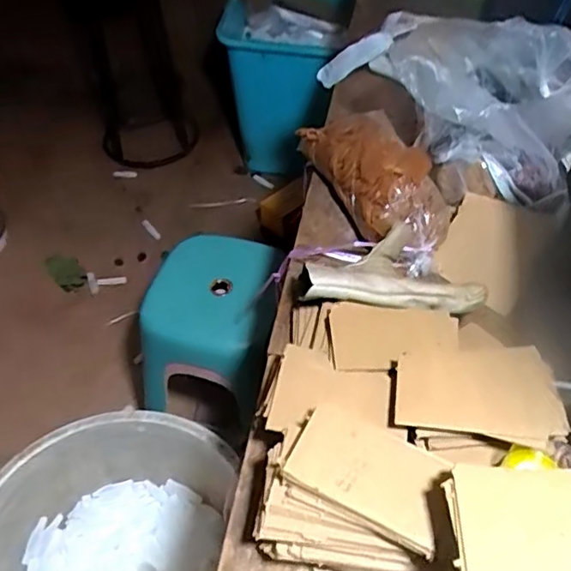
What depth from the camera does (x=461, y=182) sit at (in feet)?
2.902

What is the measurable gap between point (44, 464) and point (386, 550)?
851 millimetres

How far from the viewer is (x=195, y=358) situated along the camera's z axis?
117.1cm

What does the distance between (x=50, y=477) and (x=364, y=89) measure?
3.225 feet

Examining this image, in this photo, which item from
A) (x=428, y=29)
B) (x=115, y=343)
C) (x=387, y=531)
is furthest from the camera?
(x=115, y=343)

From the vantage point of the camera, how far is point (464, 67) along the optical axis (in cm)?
93.4

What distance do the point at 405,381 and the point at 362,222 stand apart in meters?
0.300

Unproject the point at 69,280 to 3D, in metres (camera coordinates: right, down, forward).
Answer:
(-0.700, -0.015, 1.898)

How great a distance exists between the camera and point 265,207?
76.87 inches

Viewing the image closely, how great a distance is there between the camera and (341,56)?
3.761ft

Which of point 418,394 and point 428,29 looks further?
point 428,29

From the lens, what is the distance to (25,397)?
1.634 m

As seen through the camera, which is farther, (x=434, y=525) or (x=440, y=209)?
(x=440, y=209)

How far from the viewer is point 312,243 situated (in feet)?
2.859

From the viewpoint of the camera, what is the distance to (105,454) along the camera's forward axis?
119.2cm

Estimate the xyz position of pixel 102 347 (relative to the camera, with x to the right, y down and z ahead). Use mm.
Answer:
(-542, 184, 1740)

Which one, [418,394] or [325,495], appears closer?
[325,495]

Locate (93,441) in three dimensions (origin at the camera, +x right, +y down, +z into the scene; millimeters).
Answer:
(-381, 310, 1163)

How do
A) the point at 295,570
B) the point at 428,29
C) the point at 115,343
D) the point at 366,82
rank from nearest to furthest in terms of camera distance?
1. the point at 295,570
2. the point at 428,29
3. the point at 366,82
4. the point at 115,343

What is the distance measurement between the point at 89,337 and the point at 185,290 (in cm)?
66.2

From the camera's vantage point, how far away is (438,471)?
517 mm

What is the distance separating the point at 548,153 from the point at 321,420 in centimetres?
53.6

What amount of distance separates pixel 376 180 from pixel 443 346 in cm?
29.4
